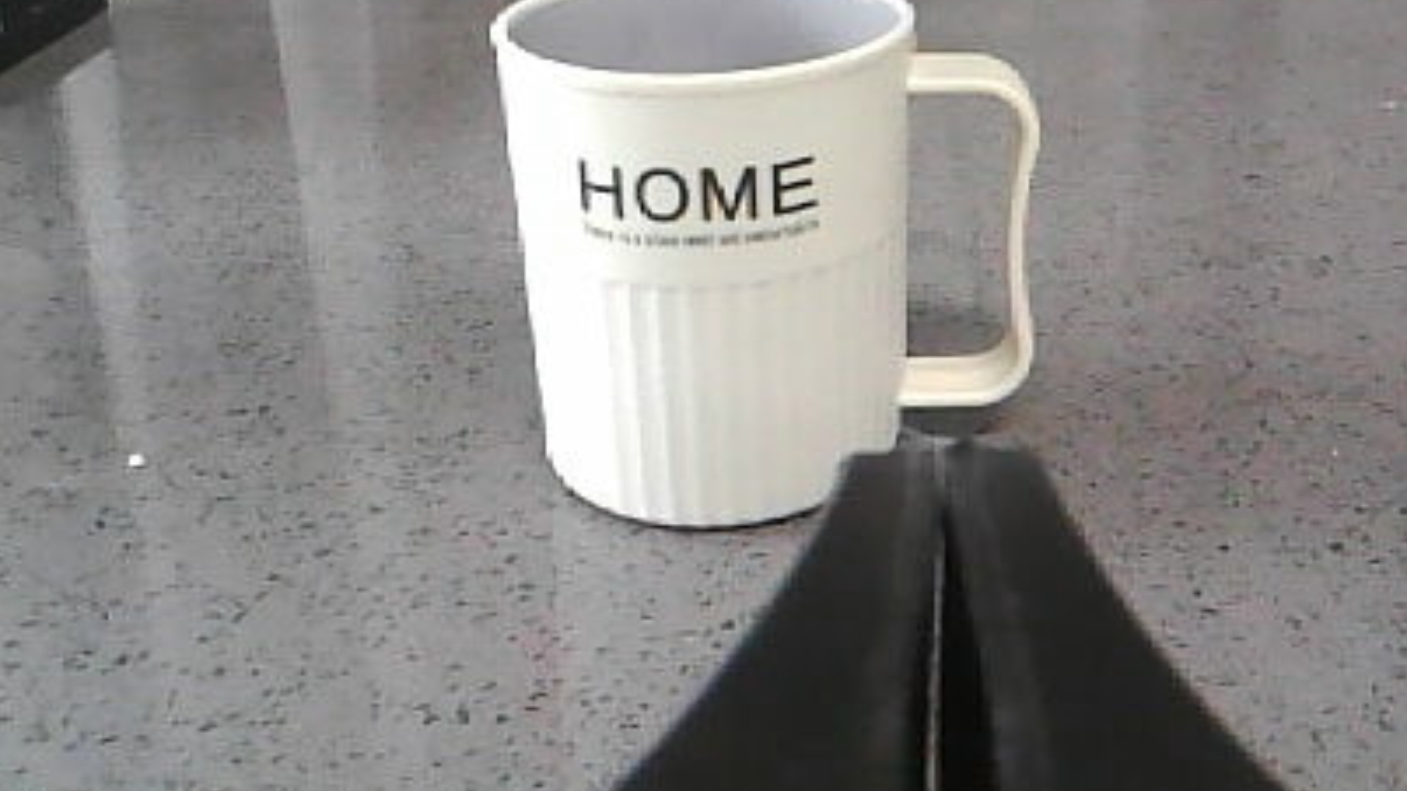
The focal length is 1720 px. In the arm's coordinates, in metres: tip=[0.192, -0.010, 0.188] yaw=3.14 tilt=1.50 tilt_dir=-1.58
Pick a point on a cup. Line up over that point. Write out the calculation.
Cup: at (726, 239)
Where the gripper would land: below the image
Offset right in the image ≈ -0.040 m
Offset up in the image ≈ 0.190 m
Image right, in the arm's axes = (cos(yaw), sin(yaw)) = (cos(3.14), sin(3.14)) = (-1.000, 0.002)
Image up, in the arm's axes = (-sin(yaw), cos(yaw)) = (-0.002, -1.000)
Move = offset right · image right + offset up · image up = -0.040 · (-1.000, 0.002) + 0.190 · (-0.002, -1.000) = (0.040, -0.190) m
Target = tip + move = (0.192, -0.010) + (0.040, -0.190) = (0.232, -0.200) m
Length of the move = √(0.040² + (-0.190)²) = 0.194 m
Lined up before moving (within 0.02 m)? 0.194 ≥ 0.02, so no
